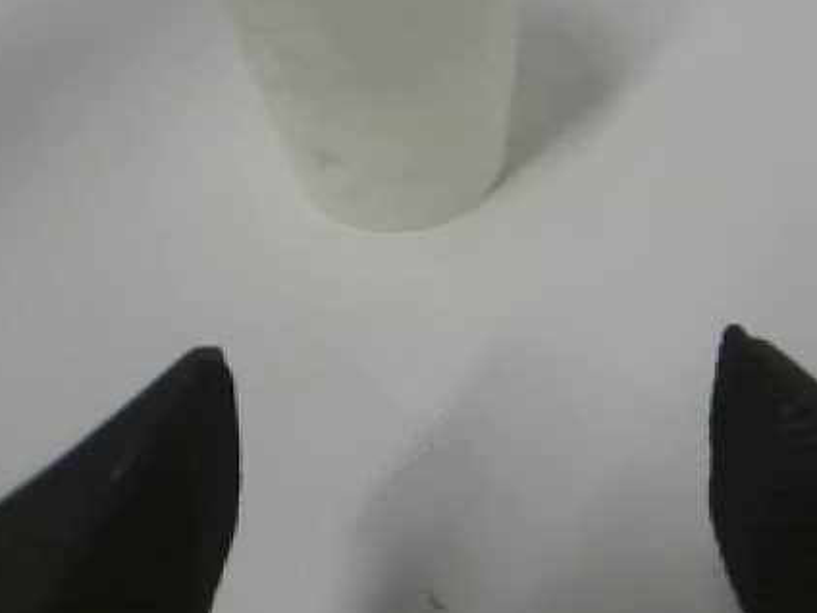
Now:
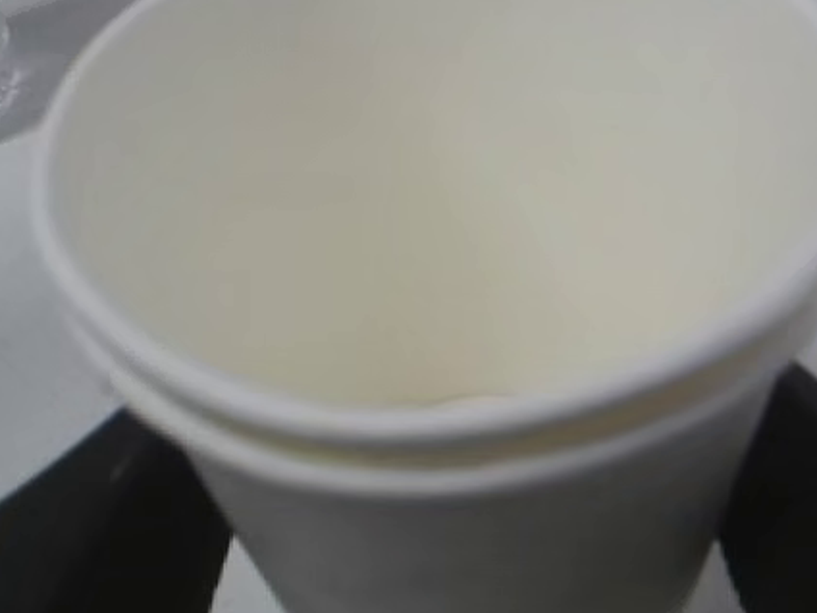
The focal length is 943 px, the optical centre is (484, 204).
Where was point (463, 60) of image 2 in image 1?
out of view
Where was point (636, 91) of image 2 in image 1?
out of view
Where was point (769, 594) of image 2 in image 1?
on the gripper
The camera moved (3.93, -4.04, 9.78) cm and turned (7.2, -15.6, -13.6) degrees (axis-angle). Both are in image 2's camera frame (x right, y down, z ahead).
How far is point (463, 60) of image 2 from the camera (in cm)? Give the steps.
Same point in image 1: out of view, so can't triangulate
Depth by eye: about 11.0 cm
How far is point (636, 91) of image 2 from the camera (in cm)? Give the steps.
Same point in image 1: out of view, so can't triangulate
Depth by eye: about 10.4 cm
